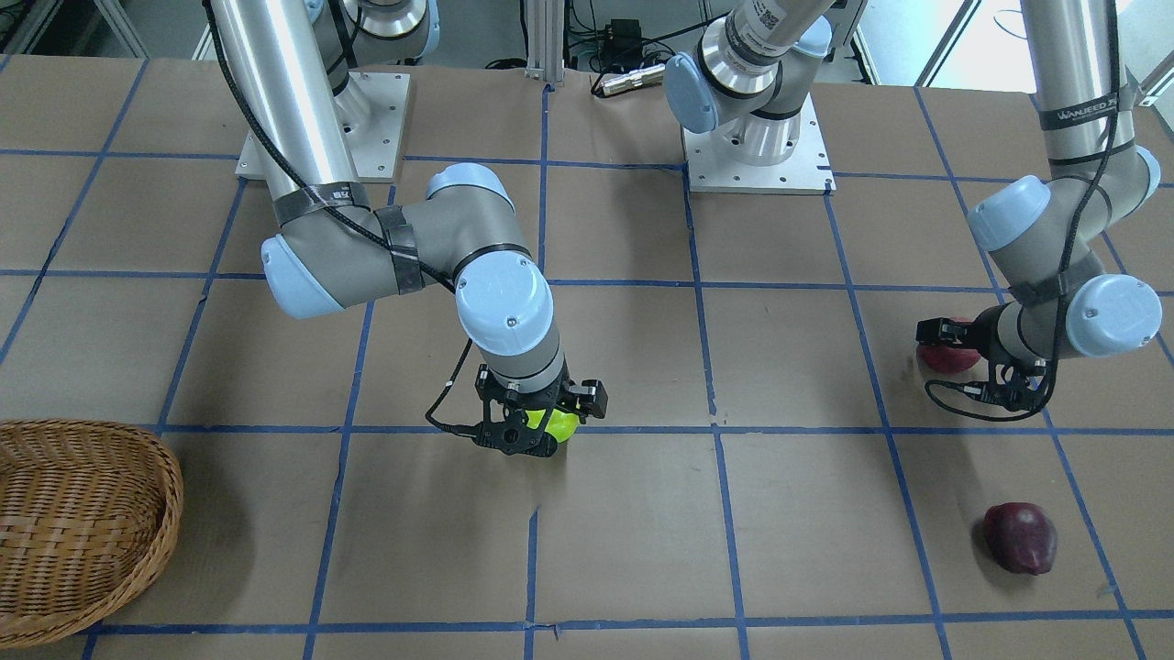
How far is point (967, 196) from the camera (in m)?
1.10
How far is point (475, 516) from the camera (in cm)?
79.4
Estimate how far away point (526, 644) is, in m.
0.72
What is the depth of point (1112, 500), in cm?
84.1
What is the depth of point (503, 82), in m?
1.18
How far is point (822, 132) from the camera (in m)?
1.16
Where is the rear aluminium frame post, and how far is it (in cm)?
(545, 62), 116.0 cm
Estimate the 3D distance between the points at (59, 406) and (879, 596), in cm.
106.8
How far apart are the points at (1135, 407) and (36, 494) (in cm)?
144.6
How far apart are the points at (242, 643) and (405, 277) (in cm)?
47.9
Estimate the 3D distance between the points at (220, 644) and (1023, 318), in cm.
95.3
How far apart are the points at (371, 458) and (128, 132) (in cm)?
75.9
